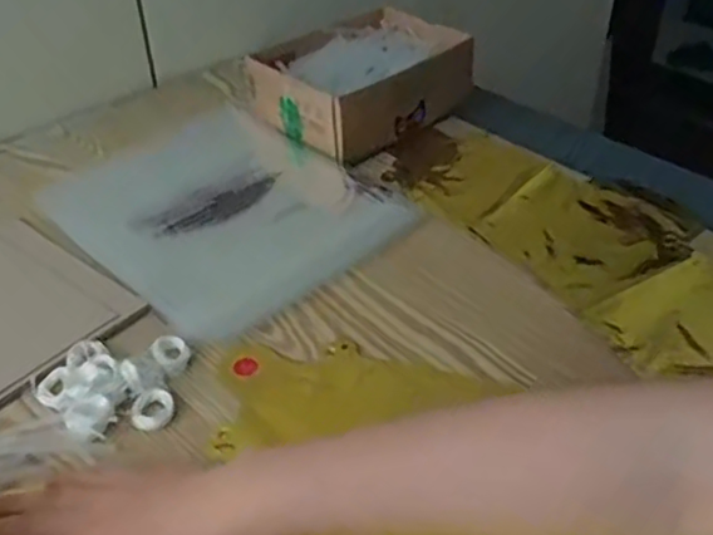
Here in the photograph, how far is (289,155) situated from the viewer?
0.702 m

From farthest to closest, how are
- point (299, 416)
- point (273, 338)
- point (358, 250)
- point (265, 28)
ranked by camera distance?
point (265, 28) > point (358, 250) > point (273, 338) > point (299, 416)

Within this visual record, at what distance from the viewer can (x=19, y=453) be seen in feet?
1.504

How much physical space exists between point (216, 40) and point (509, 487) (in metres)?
1.155

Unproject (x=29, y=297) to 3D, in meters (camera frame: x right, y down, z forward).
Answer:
(-0.234, 0.021, 0.573)

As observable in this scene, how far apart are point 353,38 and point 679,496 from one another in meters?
0.592

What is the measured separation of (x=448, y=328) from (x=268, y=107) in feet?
1.043

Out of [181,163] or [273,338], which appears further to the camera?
[181,163]

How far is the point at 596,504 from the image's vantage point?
12.31 inches

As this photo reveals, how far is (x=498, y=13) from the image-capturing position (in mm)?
1331

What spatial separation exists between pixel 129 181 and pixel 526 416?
1.562 feet

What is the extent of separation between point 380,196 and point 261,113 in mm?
173

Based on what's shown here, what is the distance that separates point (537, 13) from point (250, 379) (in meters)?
1.074

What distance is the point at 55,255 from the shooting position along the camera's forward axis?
604 millimetres

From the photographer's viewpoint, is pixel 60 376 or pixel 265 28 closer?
pixel 60 376

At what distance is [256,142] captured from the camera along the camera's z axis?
0.715 metres

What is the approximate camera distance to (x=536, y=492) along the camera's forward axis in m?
0.323

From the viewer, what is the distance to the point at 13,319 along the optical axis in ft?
1.829

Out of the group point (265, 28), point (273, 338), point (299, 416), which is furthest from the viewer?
point (265, 28)

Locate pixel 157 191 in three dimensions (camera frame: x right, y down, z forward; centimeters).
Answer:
(-16.9, -6.5, 67.5)

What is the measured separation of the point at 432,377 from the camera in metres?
0.507

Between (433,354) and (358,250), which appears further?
(358,250)

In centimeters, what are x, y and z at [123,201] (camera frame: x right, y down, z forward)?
(-19.7, -5.6, 67.3)
